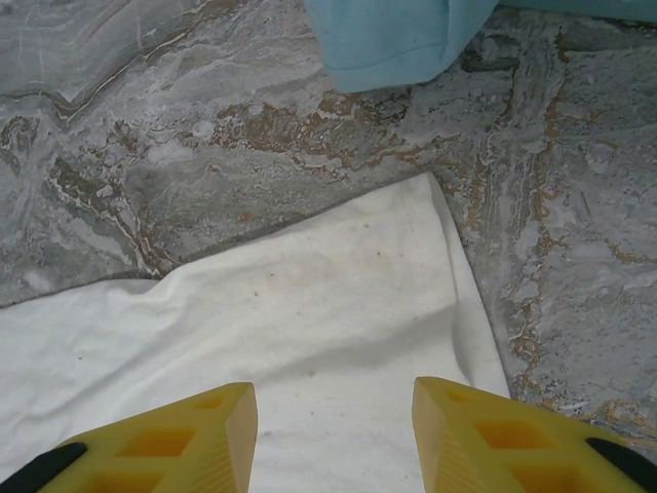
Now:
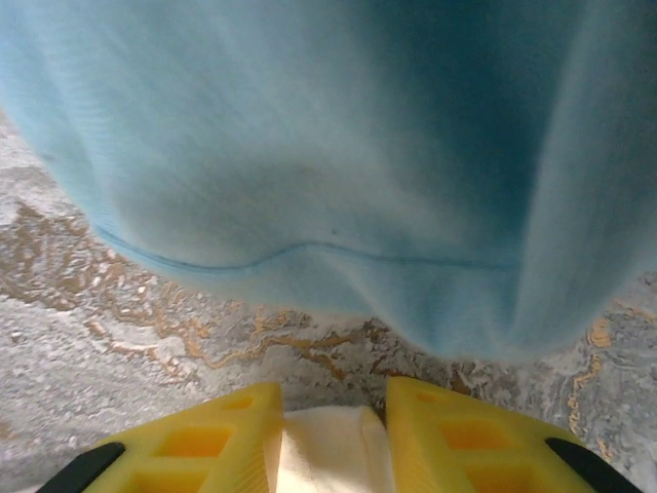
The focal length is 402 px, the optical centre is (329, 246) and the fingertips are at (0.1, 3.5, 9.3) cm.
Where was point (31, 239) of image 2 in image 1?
[268, 120]
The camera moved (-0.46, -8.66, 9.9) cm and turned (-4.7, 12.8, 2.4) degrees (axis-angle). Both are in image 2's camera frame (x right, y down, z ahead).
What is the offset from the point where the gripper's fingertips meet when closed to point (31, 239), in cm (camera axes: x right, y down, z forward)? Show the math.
Same point in image 1: (268, 120)
Lens distortion: small
With the camera's turn undone = (268, 120) rotated by (4.7, -12.8, -2.4) degrees = (161, 78)
Parallax in y = 78 - 239 = -161 px
Pixels from centre = 78 - 246 = -168 px
Depth = (focal length * move down - pixels from centre * move ahead) / parallax = (402 * (-8.66) - (-168) * 9.9) / (-161) = (-3481.32 - (-1663.2)) / (-161) = -1818.12 / (-161) = 11.3 cm
Right of the camera = (x - centre x) * depth / focal length = (31 - 329) * 11.3 / 402 = -8.4 cm
Down from the camera = (y - centre y) * depth / focal length = (239 - 246) * 11.3 / 402 = -0.2 cm
From the fingertips = (right, down, depth) - fingertips = (-8.4, -0.2, 11.3) - (0.1, 3.5, 9.3) = (-8.5, -3.7, 2.0) cm
If I closed now, would that point be between the fingertips? no
